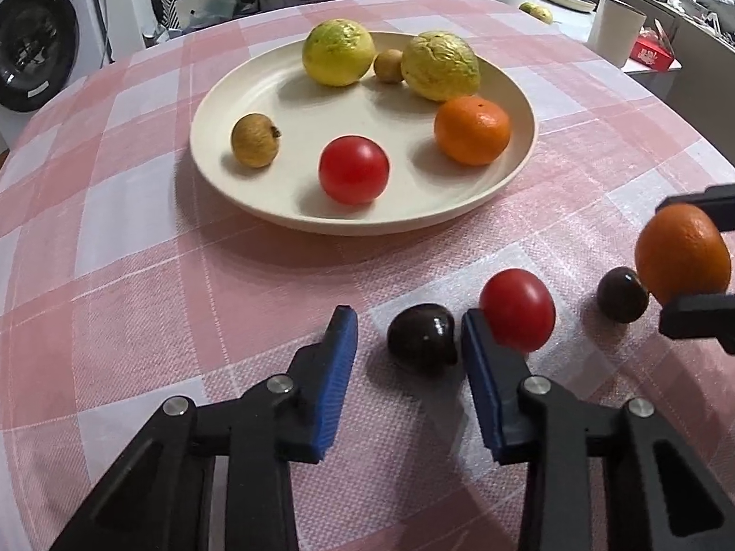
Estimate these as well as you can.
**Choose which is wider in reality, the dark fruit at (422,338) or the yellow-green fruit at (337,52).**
the yellow-green fruit

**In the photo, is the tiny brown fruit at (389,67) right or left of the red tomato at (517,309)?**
left

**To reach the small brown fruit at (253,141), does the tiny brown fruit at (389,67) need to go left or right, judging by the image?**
left

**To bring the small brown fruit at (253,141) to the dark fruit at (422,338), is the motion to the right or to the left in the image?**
right

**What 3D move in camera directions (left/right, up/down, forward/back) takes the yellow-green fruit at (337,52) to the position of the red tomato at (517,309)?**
right 8.1 cm; down 13.6 cm; back 9.0 cm

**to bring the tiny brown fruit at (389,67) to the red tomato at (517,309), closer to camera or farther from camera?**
closer

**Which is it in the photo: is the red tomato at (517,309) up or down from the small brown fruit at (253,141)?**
down

